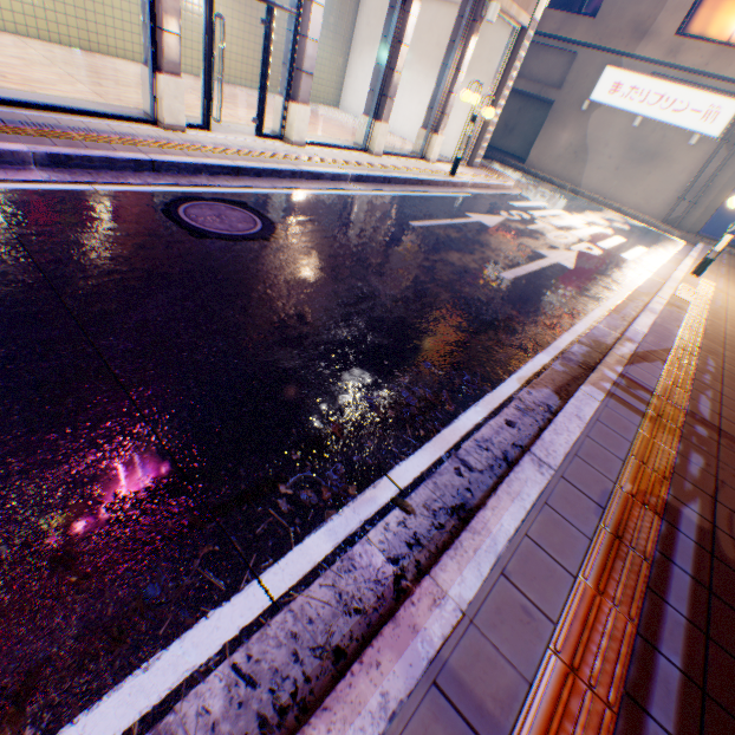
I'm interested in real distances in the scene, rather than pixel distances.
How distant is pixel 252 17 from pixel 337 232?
1285 centimetres

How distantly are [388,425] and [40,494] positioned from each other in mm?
2093

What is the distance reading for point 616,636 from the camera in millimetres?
1953

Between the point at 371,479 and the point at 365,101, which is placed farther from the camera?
the point at 365,101

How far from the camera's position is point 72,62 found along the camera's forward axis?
9.21 meters

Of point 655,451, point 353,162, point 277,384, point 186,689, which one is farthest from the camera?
point 353,162

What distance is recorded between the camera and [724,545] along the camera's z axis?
106 inches

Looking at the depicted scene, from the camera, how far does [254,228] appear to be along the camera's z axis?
16.8 ft

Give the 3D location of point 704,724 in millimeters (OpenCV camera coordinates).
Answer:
(1552, 1644, 1752)

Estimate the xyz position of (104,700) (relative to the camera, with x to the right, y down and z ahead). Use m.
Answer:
(-0.99, 1.25, 1.44)

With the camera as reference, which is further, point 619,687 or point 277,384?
point 277,384

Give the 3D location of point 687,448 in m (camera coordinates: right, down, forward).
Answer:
(2.97, 0.75, 3.52)

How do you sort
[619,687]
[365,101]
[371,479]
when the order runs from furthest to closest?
[365,101] > [371,479] > [619,687]

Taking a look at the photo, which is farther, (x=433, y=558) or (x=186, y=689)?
(x=433, y=558)

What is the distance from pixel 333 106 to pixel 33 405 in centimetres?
1946

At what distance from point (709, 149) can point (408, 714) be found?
2489 centimetres

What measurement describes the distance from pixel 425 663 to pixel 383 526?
0.74m

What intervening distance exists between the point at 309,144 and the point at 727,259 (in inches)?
677

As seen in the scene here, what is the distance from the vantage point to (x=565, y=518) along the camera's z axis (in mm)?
2465

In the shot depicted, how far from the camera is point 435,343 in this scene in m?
4.13

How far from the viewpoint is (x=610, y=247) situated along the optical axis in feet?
37.1

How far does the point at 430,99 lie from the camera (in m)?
14.8

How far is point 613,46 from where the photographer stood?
60.0 feet
